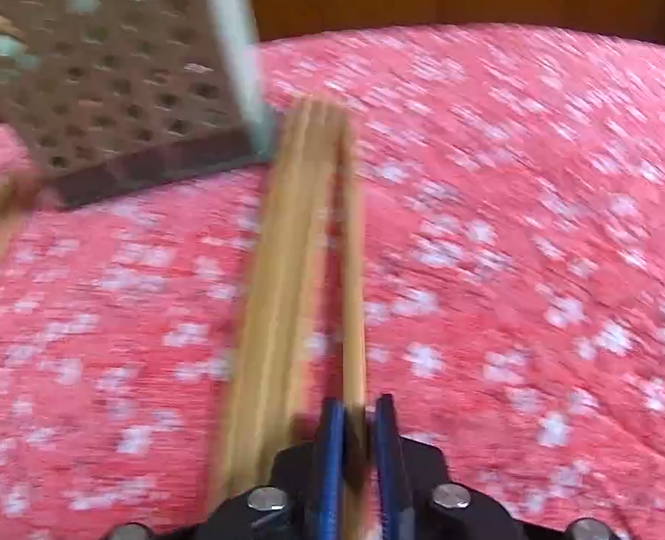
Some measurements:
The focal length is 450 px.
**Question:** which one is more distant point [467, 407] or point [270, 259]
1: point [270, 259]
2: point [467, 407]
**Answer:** 1

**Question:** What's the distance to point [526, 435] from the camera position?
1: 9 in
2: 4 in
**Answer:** 2

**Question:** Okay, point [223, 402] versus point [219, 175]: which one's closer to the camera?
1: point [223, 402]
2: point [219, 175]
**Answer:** 1

